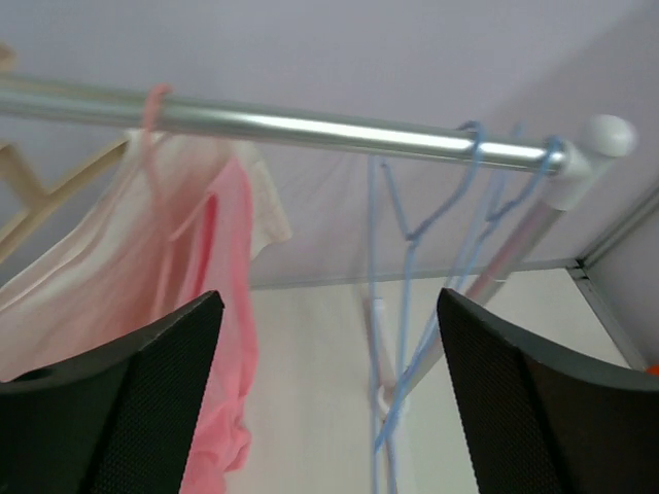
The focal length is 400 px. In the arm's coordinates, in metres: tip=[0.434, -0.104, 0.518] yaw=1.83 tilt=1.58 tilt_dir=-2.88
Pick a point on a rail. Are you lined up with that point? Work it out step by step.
Rail: at (309, 128)
Going straight down, the gripper lands: below the image
Gap right in the image ≈ -0.012 m
Gap up in the image ≈ 0.100 m
Image right, in the arm's axes = (cos(yaw), sin(yaw)) = (cos(1.83), sin(1.83)) = (-0.256, 0.967)
Image up, in the arm's axes = (-sin(yaw), cos(yaw)) = (-0.967, -0.256)
Move = gap right × image right + gap up × image up = -0.012 × (-0.256, 0.967) + 0.100 × (-0.967, -0.256) = (-0.094, -0.037) m
Goal = tip + move = (0.434, -0.104) + (-0.094, -0.037) = (0.340, -0.141) m
Length of the move = √((-0.094)² + (-0.037)²) = 0.101 m
Lined up (within 0.02 m)? 0.101 ≥ 0.02, so no
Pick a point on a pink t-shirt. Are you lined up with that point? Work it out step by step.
Pink t-shirt: at (232, 232)
Going straight down, the gripper lands: below the image
Gap right in the image ≈ -0.078 m
Gap up in the image ≈ 0.225 m
Image right, in the arm's axes = (cos(yaw), sin(yaw)) = (cos(1.83), sin(1.83)) = (-0.256, 0.967)
Image up, in the arm's axes = (-sin(yaw), cos(yaw)) = (-0.967, -0.256)
Move = gap right × image right + gap up × image up = -0.078 × (-0.256, 0.967) + 0.225 × (-0.967, -0.256) = (-0.198, -0.133) m
Goal = tip + move = (0.434, -0.104) + (-0.198, -0.133) = (0.236, -0.237) m
Length of the move = √((-0.198)² + (-0.133)²) = 0.239 m
Lined up (within 0.02 m)? 0.239 ≥ 0.02, so no
